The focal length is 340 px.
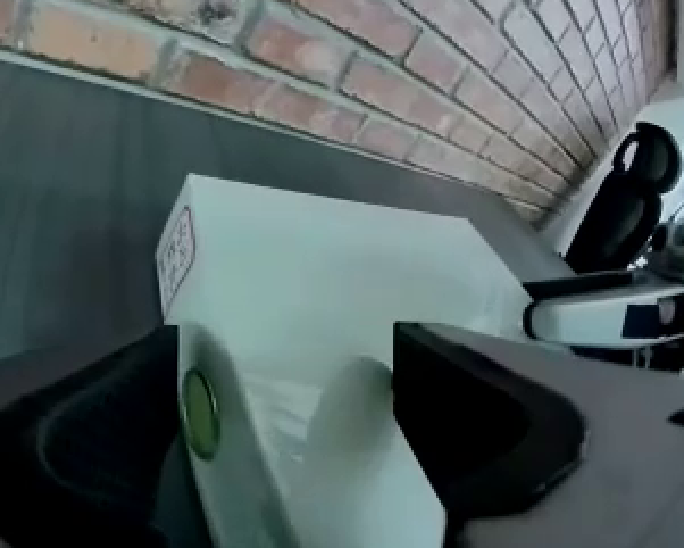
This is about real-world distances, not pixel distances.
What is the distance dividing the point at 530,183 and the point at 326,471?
3.055ft

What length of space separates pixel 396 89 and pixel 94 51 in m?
0.331

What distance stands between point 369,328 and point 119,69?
276 millimetres

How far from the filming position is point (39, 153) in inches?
5.93

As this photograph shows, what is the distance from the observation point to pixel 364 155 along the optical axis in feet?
1.454

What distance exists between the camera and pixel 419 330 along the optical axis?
9.5cm

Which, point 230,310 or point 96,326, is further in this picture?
point 96,326

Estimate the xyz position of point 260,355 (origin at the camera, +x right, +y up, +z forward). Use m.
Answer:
(-0.022, -0.023, 0.098)

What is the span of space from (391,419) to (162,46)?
294 millimetres

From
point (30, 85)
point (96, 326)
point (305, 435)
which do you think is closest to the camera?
point (305, 435)

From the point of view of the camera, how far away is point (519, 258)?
550mm

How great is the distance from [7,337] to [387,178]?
416mm

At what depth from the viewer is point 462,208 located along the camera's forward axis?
0.538 metres

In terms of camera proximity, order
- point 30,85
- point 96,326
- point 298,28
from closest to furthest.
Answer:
point 96,326, point 30,85, point 298,28

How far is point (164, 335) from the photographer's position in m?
0.085

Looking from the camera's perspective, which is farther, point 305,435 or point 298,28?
point 298,28

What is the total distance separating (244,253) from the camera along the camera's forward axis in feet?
0.355

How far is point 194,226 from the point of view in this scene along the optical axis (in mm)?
106

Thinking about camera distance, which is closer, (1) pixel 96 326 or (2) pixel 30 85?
(1) pixel 96 326

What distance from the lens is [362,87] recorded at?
34.7 cm

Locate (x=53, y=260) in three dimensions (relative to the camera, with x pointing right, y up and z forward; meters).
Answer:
(-0.138, -0.003, 0.136)

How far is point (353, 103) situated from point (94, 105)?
274 mm

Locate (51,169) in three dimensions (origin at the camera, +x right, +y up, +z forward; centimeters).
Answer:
(-17.0, 5.0, 15.3)
